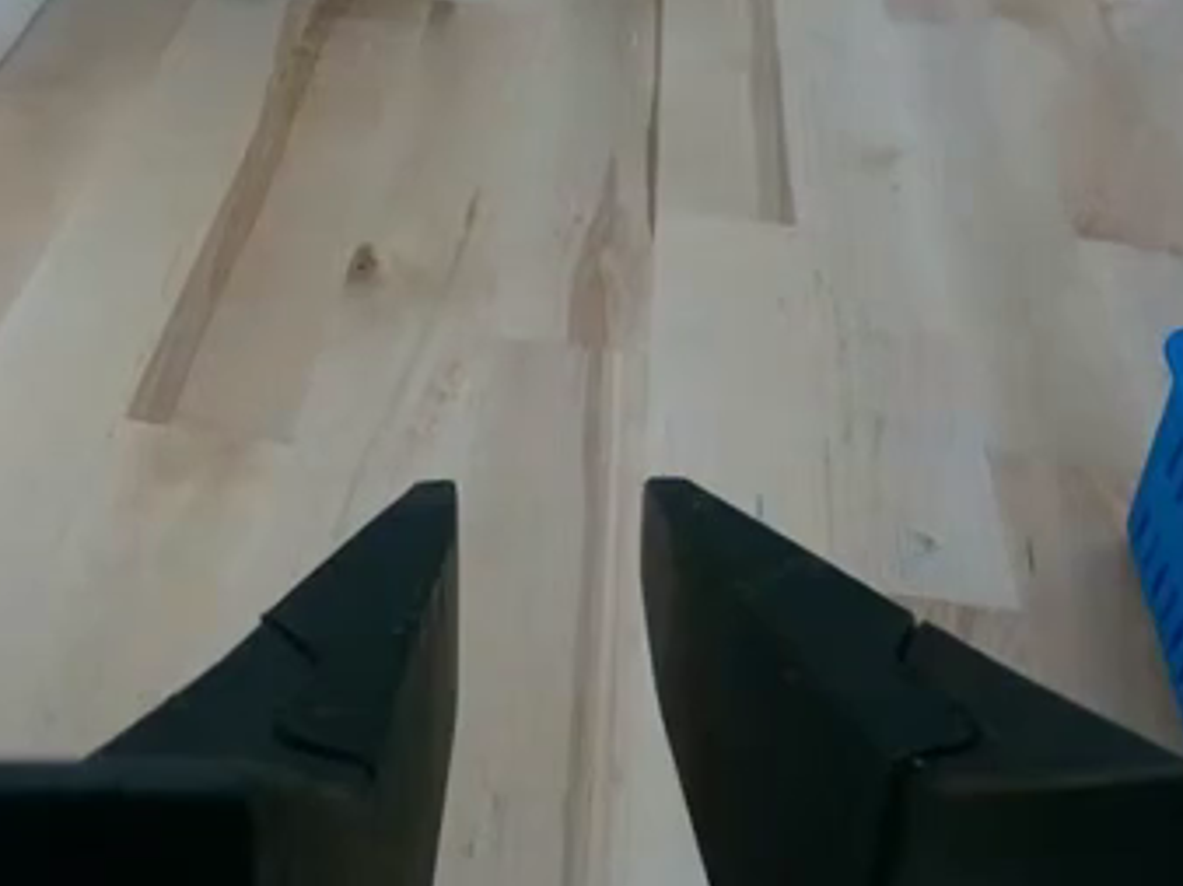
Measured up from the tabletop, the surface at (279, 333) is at 0.0cm.
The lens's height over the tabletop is 22.2cm.
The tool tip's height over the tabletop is 13.1cm.
